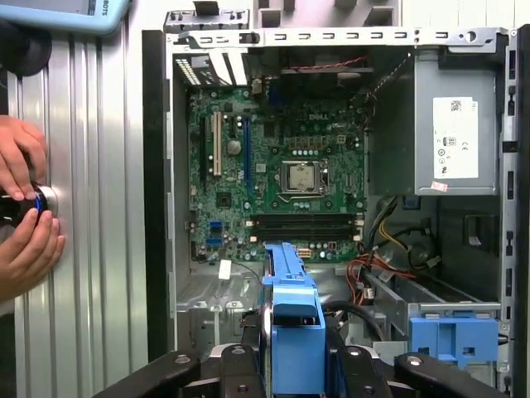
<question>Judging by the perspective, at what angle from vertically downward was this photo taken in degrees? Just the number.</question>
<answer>2</answer>
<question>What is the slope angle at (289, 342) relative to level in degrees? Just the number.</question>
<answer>11</answer>
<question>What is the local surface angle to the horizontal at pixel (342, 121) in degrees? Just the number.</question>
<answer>3</answer>
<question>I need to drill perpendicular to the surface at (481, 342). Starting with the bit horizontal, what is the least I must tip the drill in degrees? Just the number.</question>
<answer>88</answer>
